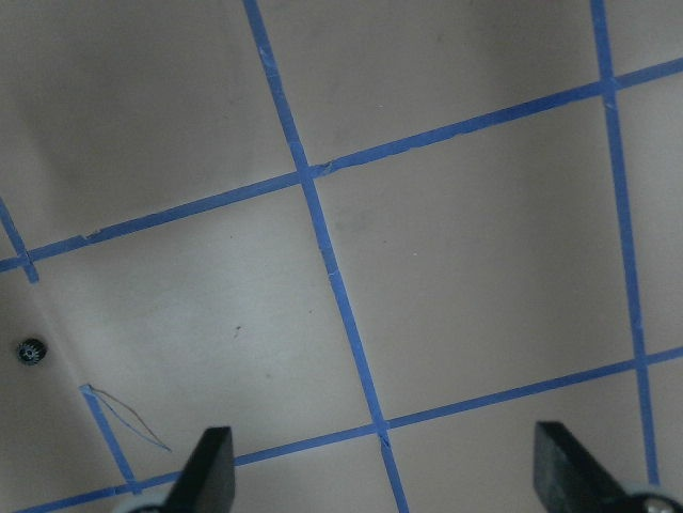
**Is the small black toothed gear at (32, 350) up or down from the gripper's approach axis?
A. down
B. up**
A.

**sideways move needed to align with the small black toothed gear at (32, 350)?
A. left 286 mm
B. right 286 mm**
A.

